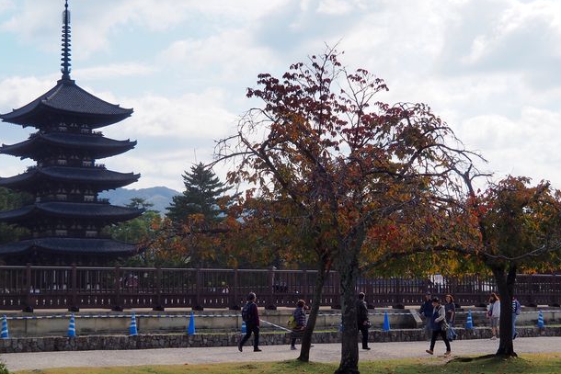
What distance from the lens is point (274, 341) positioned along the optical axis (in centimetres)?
2846

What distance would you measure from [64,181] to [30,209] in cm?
247

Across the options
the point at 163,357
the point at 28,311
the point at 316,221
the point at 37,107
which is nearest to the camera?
the point at 316,221

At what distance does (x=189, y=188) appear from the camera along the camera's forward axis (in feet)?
243

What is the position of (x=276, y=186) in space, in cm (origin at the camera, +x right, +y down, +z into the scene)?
(-9, -2, 2036)

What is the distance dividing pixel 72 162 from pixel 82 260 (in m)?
5.70

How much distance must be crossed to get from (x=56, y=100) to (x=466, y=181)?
34391 mm

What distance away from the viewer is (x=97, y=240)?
49.6 meters

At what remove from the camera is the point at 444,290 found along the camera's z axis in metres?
41.6

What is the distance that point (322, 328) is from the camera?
34.9 m

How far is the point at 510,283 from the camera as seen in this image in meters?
23.3

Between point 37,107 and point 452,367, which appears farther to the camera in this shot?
point 37,107

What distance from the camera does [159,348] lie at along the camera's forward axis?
1031 inches

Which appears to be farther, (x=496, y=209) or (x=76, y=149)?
(x=76, y=149)

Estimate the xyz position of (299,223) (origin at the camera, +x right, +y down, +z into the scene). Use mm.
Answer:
(408, 796, 19546)

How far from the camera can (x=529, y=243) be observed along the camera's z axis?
22112mm

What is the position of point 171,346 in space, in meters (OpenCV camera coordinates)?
(-3.22, 4.72, 26.61)

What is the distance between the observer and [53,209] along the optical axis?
48.1m

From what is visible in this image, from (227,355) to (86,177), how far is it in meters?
26.9

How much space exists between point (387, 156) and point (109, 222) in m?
33.5

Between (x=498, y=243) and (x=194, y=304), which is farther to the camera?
(x=194, y=304)

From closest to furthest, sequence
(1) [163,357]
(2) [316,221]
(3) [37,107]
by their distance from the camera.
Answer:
(2) [316,221] → (1) [163,357] → (3) [37,107]

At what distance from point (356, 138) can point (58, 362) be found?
8891 millimetres
